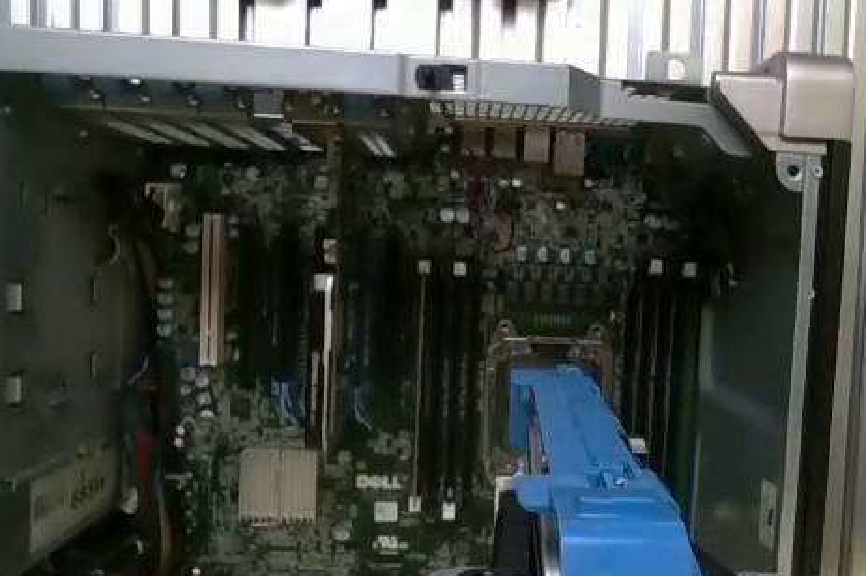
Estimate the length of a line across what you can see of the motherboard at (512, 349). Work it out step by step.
Real span ≈ 30.9 cm
Opposite edges: (177, 393), (697, 326)
Apparent span = √((697 - 177)² + (393 - 326)²) = 524 px
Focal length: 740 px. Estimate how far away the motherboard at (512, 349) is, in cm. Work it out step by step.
Distance from the camera = focal length × real span / apparent span = 740 × 30.9 / 524 = 43.6 cm
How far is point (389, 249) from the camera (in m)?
0.432
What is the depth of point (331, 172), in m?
0.424
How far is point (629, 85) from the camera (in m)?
0.309
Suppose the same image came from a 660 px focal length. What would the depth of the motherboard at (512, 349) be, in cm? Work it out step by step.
Distance from the camera = focal length × real span / apparent span = 660 × 30.9 / 524 = 38.9 cm
